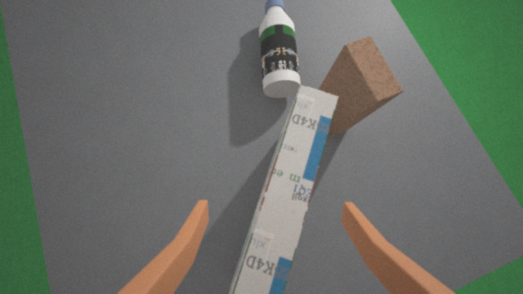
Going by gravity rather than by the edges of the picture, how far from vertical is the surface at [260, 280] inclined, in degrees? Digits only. 90
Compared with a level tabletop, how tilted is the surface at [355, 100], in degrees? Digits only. 90
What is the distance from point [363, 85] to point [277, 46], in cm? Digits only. 13.6
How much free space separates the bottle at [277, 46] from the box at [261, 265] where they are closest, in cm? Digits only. 6.1
